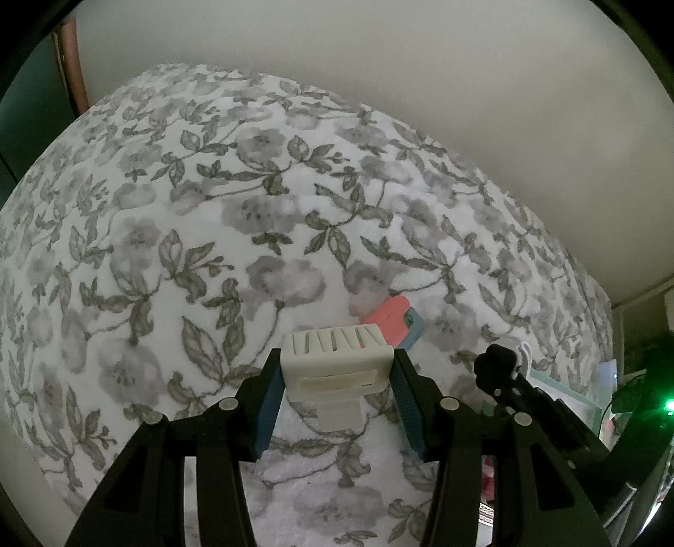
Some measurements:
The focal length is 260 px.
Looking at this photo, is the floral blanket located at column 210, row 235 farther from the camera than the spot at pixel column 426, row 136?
no
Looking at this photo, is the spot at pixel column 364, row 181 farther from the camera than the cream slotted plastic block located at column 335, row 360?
yes
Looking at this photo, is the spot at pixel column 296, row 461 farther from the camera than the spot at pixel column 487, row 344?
no
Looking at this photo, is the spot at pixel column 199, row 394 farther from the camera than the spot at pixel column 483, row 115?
no
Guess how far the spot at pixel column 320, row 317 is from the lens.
around 0.212m
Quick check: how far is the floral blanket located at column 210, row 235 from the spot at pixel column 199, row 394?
around 0.139m
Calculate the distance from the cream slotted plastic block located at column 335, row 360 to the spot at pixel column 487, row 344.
around 0.206m
